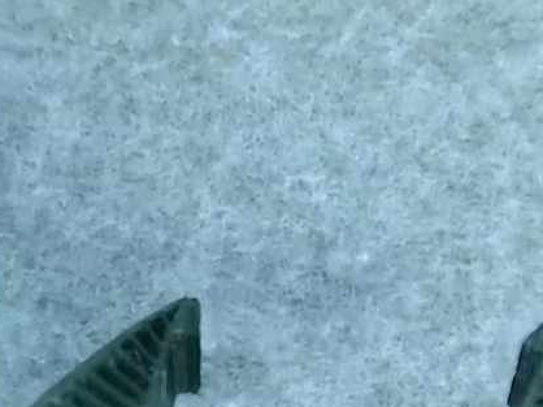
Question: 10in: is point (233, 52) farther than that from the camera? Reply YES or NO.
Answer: NO.

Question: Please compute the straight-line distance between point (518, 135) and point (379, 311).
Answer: 2.4in.

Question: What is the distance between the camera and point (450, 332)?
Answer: 6.0in.

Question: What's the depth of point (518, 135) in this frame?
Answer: 6.3in.

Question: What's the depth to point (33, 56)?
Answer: 6.3in.

